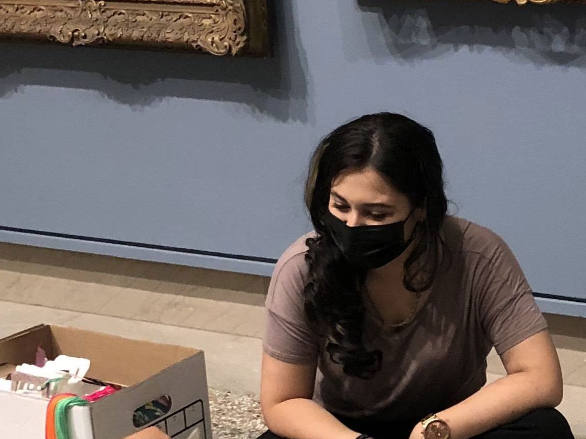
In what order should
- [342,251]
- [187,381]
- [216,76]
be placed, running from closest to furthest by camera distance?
[342,251]
[187,381]
[216,76]

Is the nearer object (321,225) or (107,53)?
(321,225)

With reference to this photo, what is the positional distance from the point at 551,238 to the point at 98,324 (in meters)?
1.40

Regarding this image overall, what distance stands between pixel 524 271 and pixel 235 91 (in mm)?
881

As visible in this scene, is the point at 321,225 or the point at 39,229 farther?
the point at 39,229

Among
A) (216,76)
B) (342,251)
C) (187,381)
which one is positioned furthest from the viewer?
(216,76)

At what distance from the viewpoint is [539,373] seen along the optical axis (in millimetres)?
2406

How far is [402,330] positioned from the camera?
2.44 m

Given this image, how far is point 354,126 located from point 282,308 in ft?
1.20

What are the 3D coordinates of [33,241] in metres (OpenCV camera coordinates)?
(-0.76, 0.07, 3.91)

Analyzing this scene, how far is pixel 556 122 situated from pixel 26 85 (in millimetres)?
1561

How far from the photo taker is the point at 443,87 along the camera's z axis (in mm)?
3140

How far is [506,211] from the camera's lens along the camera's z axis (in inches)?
124

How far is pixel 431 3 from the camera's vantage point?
3091 millimetres

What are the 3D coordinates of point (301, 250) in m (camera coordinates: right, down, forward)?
(0.02, 0.06, 2.44)

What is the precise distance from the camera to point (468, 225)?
2.47 metres

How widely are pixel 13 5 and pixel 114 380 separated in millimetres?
1176

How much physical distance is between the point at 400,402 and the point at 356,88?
103cm

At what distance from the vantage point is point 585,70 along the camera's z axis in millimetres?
2952

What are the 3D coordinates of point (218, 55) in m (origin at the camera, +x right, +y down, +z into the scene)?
(-0.18, -0.41, 3.34)

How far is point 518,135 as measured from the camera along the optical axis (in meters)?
3.08

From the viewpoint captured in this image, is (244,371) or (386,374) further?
(244,371)

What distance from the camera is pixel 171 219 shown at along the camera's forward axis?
366 centimetres
